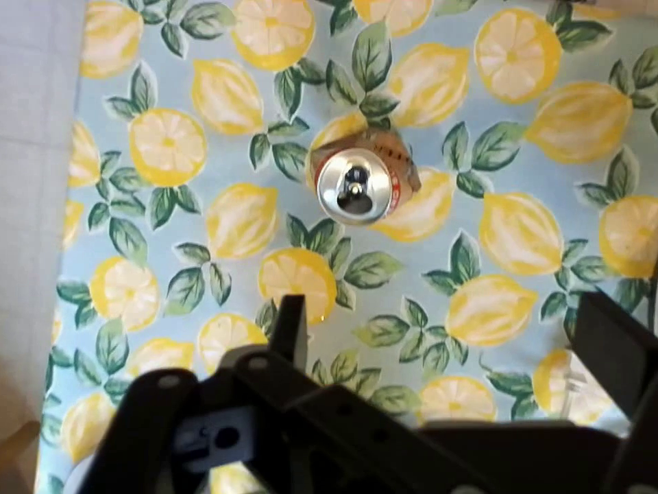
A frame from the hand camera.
Order the surface at 497,303 and the surface at 66,89 by distance to the camera: which is closest?
Answer: surface at 497,303
I need to know if the surface at 70,175 is closer than 1100 mm to the camera. (yes/no)
Answer: Yes.
Looking at this photo, what's the depth of the surface at 175,453? Use mm. Just the number.
Answer: 93
Work out which of the surface at 489,440 and the surface at 273,253 is closer to the camera.
Answer: surface at 489,440
